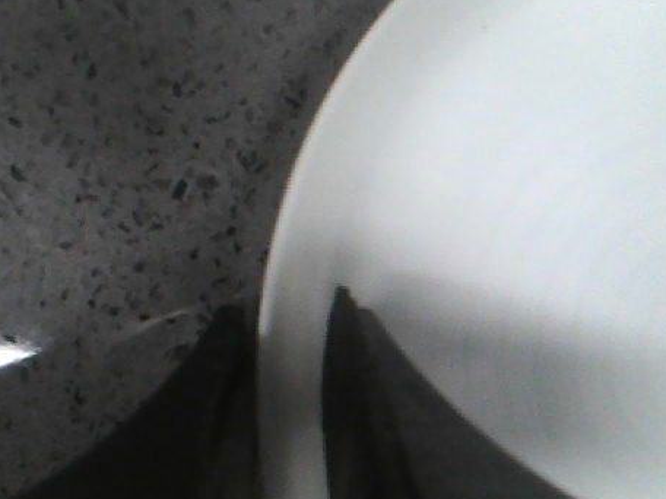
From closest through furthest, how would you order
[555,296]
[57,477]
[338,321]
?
[57,477]
[338,321]
[555,296]

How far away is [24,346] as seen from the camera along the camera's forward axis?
0.406 ft

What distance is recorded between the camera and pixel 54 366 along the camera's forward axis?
0.409 feet

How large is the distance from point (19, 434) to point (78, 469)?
0.059 m

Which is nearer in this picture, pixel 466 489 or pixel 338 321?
pixel 466 489

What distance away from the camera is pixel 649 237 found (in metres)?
0.147

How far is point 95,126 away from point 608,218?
100 mm

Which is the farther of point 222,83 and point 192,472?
point 222,83

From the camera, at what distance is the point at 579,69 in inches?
5.58

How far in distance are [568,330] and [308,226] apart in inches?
2.22

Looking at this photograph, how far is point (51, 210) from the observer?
0.407ft

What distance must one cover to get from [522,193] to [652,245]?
0.029 meters

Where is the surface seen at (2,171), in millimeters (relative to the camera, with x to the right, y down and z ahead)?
(-58, -14, 122)

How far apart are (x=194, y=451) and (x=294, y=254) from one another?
53mm

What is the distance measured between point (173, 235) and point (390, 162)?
0.042 m

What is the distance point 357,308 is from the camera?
4.88 inches

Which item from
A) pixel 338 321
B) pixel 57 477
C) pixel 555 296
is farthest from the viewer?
pixel 555 296

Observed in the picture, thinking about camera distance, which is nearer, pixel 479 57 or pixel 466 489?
pixel 466 489

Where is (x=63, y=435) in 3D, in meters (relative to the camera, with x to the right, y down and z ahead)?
(-0.047, 0.032, 0.125)

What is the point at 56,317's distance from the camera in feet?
0.409

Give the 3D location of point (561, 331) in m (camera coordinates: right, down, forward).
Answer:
(0.044, 0.016, 0.143)

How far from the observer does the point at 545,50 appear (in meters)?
0.140

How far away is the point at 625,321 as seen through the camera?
14.6cm
